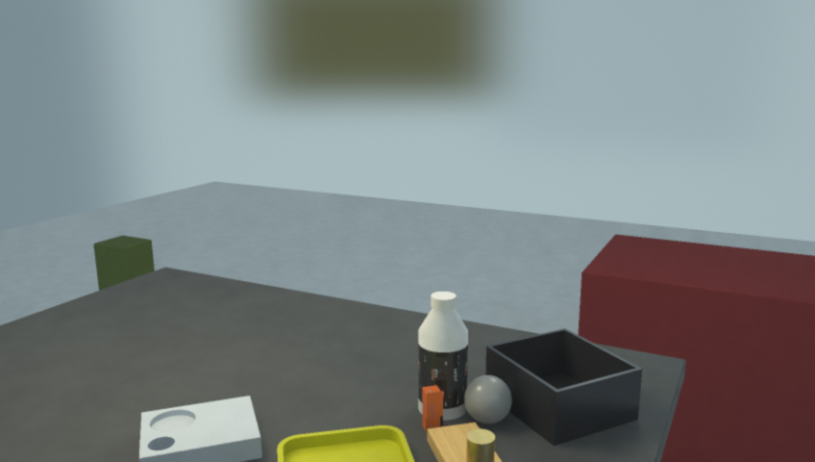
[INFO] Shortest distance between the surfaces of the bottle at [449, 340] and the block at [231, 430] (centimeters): 20.0
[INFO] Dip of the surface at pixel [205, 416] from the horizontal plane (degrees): 0
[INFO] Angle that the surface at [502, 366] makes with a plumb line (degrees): 0
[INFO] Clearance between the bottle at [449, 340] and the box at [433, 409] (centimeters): 0.9
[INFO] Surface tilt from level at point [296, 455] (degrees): 1
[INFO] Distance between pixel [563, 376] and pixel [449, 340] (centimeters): 21.9
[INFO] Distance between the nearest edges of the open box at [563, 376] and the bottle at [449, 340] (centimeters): 3.8
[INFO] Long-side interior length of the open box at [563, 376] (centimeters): 13.4
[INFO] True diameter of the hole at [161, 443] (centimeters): 2.8
